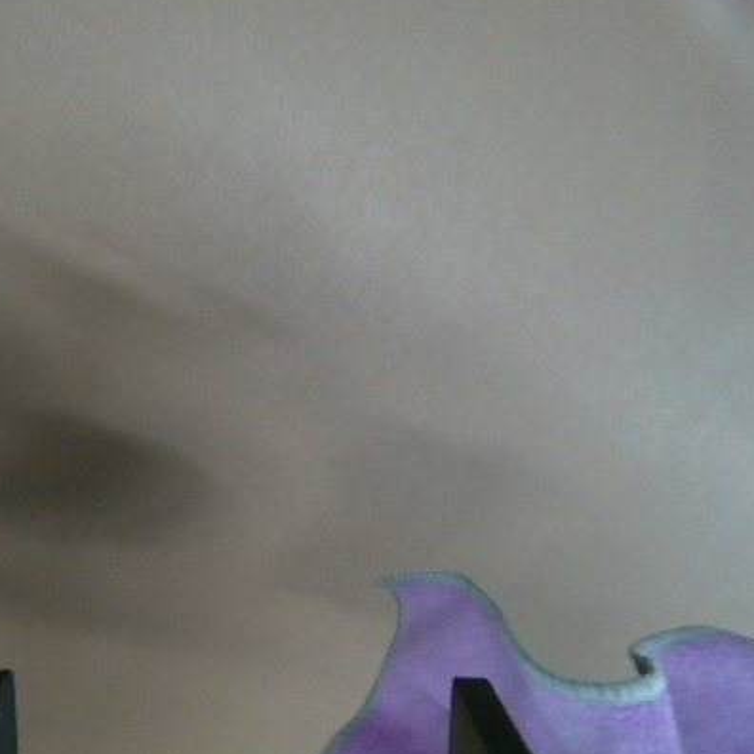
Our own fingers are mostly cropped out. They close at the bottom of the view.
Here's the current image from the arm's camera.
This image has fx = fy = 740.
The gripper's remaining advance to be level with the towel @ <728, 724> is 2.9 centimetres.
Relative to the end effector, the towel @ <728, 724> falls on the right.
